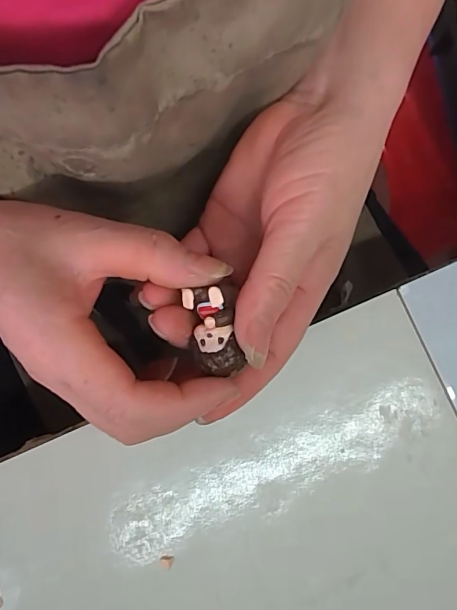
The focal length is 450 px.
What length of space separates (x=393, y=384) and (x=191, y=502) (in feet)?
0.424

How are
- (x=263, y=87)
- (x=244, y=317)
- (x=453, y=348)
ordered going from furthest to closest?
1. (x=453, y=348)
2. (x=263, y=87)
3. (x=244, y=317)

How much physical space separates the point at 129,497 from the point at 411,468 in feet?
0.504

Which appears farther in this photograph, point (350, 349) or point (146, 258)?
point (350, 349)

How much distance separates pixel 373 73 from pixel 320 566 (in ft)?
0.786

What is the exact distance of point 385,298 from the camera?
26.5 cm

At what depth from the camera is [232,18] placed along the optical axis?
0.159 metres

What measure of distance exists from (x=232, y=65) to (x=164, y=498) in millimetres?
202

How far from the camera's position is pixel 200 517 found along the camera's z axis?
23.2cm

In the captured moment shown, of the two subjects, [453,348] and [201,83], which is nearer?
[201,83]

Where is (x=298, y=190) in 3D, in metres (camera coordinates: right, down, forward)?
(0.027, -0.045, 0.187)

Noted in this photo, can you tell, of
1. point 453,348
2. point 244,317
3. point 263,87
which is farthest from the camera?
point 453,348

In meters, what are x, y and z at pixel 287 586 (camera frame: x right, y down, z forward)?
(0.031, 0.147, 0.227)

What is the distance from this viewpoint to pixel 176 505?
232 millimetres

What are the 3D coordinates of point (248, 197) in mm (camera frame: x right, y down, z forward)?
(9, -51, 224)

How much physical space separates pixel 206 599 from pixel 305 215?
0.195 metres

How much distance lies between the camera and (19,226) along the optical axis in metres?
0.185

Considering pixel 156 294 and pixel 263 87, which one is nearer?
pixel 156 294

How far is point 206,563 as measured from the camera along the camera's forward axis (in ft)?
0.742

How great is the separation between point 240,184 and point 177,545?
0.186 metres

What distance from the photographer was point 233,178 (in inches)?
8.98

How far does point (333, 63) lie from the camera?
21.4cm

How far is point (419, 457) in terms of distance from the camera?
9.84 inches
